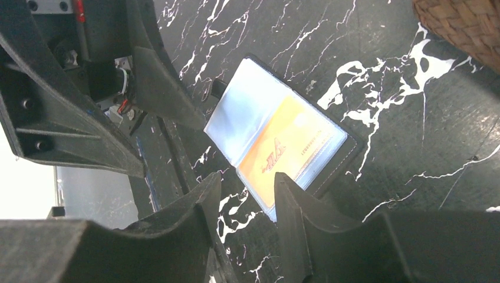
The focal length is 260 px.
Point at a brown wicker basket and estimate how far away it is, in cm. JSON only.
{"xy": [462, 20], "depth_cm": 11.9}
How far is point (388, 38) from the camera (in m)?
0.181
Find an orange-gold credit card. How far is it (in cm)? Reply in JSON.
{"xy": [294, 137], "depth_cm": 21.3}
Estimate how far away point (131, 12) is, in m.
0.205
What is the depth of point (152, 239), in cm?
4.6
